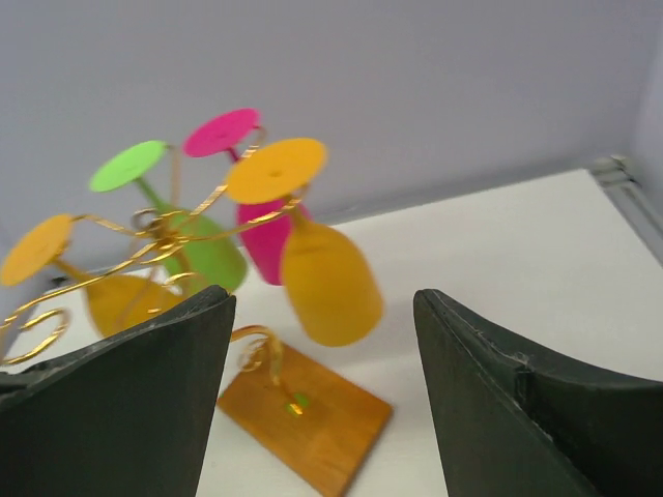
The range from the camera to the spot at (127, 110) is 24.9 in.
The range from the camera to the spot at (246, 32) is 21.5 in.
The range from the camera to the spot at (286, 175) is 10.7 in.
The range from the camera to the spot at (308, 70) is 23.0 in.
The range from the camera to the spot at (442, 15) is 20.8 in.
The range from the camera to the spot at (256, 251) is 16.6 in.
